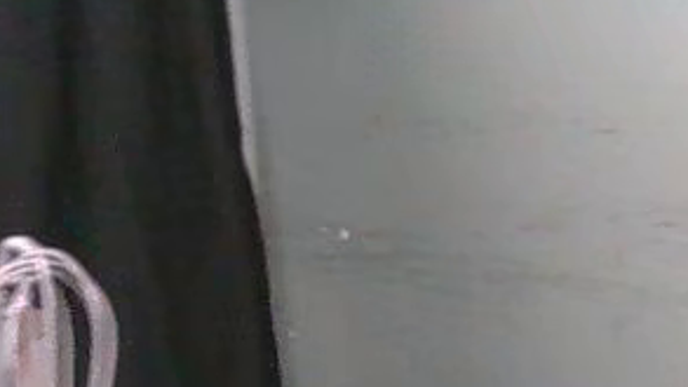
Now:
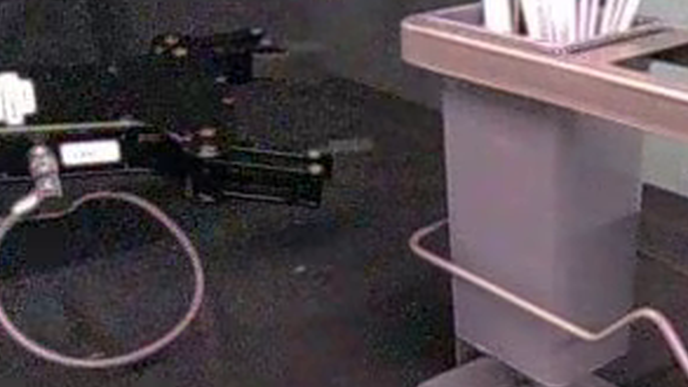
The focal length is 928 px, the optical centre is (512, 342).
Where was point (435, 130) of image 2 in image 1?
out of view
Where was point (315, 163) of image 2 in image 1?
out of view
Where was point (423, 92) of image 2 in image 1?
out of view
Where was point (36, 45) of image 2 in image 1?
out of view
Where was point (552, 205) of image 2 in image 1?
out of view
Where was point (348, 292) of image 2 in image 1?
out of view
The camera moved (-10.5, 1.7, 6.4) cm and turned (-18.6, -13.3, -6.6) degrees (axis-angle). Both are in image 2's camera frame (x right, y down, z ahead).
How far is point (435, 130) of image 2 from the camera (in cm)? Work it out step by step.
Same point in image 1: out of view, so can't triangulate
Estimated depth ≈ 66.6 cm
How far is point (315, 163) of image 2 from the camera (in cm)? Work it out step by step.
Same point in image 1: out of view, so can't triangulate
Estimated depth ≈ 37.6 cm
